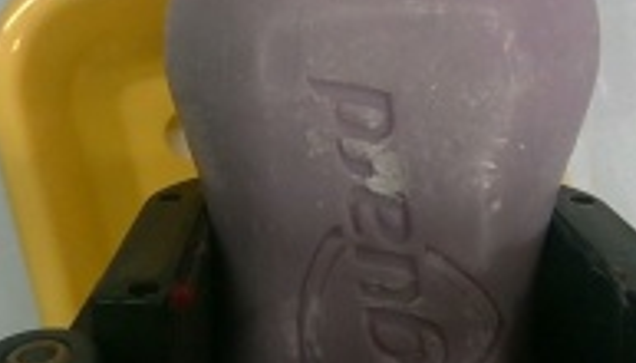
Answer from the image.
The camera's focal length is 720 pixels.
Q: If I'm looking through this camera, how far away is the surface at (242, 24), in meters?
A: About 0.071 m.
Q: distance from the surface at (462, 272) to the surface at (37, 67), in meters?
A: About 0.079 m.
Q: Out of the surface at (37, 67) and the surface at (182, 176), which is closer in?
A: The surface at (37, 67).
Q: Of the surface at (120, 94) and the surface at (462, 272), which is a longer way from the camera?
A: The surface at (120, 94).
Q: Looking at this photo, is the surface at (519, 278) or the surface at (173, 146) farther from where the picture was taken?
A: The surface at (173, 146).
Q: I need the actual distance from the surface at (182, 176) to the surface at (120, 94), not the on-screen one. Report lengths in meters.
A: About 0.020 m.
